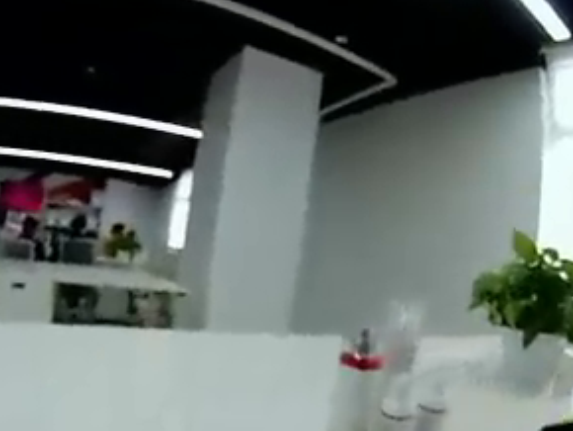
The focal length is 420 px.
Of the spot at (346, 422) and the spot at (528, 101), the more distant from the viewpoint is the spot at (528, 101).
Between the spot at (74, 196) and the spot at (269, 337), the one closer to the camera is the spot at (269, 337).
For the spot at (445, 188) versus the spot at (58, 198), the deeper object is the spot at (58, 198).
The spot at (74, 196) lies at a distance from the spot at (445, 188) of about 442 cm.
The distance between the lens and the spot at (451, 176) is 294 cm.
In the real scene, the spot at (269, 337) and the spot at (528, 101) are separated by 244 cm, point to point.
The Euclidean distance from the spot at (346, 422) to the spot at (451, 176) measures 284 cm.
